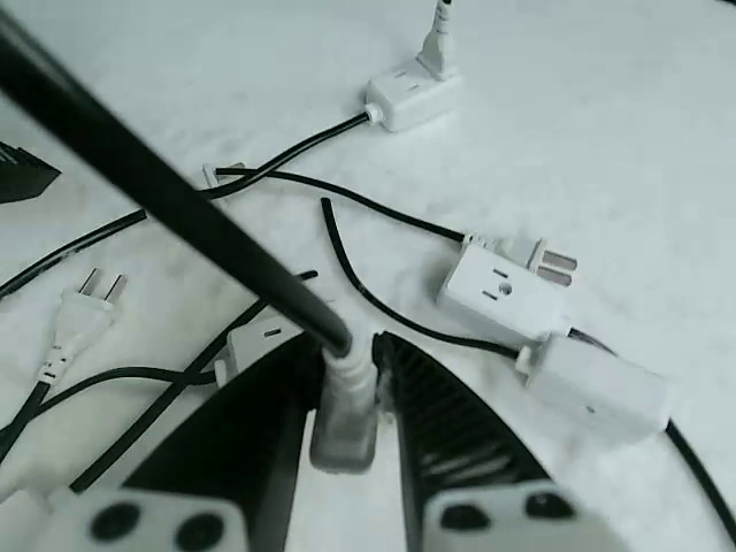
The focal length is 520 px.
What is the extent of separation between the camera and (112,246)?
243 millimetres

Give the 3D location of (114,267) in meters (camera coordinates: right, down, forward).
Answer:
(-0.121, -0.004, 0.238)

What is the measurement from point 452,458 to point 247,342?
0.13 metres

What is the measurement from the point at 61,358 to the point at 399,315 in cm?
14.2

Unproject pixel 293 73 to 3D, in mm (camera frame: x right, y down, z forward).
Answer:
(-49, -117, 300)

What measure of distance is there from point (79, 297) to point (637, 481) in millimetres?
244

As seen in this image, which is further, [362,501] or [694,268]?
[694,268]

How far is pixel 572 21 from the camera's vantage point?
32.9 cm

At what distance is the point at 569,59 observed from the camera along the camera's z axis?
0.31 m

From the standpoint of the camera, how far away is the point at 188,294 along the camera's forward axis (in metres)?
0.23

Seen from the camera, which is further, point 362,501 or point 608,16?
point 608,16

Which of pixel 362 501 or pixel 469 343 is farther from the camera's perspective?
pixel 469 343

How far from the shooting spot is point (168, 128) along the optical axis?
27.8cm

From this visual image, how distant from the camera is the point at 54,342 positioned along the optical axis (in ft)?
0.72

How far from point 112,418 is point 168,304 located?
52 millimetres

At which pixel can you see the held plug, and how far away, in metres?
(343,415), 0.119 metres

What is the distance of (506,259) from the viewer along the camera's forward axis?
0.23m

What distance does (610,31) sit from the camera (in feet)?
1.07
